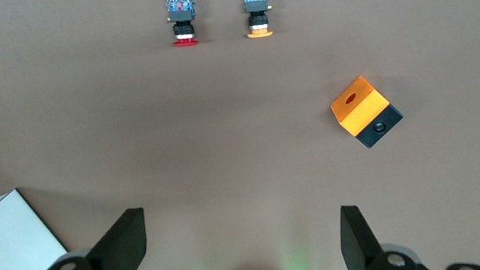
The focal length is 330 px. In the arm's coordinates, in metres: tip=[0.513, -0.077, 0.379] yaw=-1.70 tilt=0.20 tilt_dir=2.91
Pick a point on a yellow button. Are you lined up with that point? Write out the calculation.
Yellow button: pixel (258, 10)
Where the gripper would land: (260, 54)
Offset right in the picture ≈ 0.000 m
Offset up in the picture ≈ 0.071 m
Picture right, in the arm's axes = (cos(yaw), sin(yaw)) = (cos(-1.70), sin(-1.70)) = (-0.129, -0.992)
Picture up, in the arm's axes = (-sin(yaw), cos(yaw)) = (0.992, -0.129)
Move = offset right × picture right + offset up × picture up = 0.000 × (-0.129, -0.992) + 0.071 × (0.992, -0.129) = (0.070, -0.009) m
Target = tip + move = (0.513, -0.077) + (0.070, -0.009) = (0.583, -0.086) m
Distance to move = √(0.070² + (-0.009)²) = 0.071 m
Lined up (within 0.02 m)? 0.071 ≥ 0.02, so no
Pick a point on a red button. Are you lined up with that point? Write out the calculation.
Red button: pixel (181, 17)
Where the gripper would land: (260, 54)
Offset right in the picture ≈ -0.112 m
Offset up in the picture ≈ 0.063 m
Picture right, in the arm's axes = (cos(yaw), sin(yaw)) = (cos(-1.70), sin(-1.70)) = (-0.129, -0.992)
Picture up, in the arm's axes = (-sin(yaw), cos(yaw)) = (0.992, -0.129)
Move = offset right × picture right + offset up × picture up = -0.112 × (-0.129, -0.992) + 0.063 × (0.992, -0.129) = (0.077, 0.103) m
Target = tip + move = (0.513, -0.077) + (0.077, 0.103) = (0.590, 0.026) m
Distance to move = √(0.077² + 0.103²) = 0.129 m
Lined up (within 0.02 m)? 0.129 ≥ 0.02, so no
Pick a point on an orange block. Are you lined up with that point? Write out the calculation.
Orange block: pixel (364, 110)
Where the gripper would land: (260, 54)
Offset right in the picture ≈ 0.151 m
Offset up in the picture ≈ -0.068 m
Picture right, in the arm's axes = (cos(yaw), sin(yaw)) = (cos(-1.70), sin(-1.70)) = (-0.129, -0.992)
Picture up, in the arm's axes = (-sin(yaw), cos(yaw)) = (0.992, -0.129)
Move = offset right × picture right + offset up × picture up = 0.151 × (-0.129, -0.992) + (-0.068) × (0.992, -0.129) = (-0.087, -0.141) m
Target = tip + move = (0.513, -0.077) + (-0.087, -0.141) = (0.426, -0.218) m
Distance to move = √((-0.087)² + (-0.141)²) = 0.166 m
Lined up (within 0.02 m)? 0.166 ≥ 0.02, so no
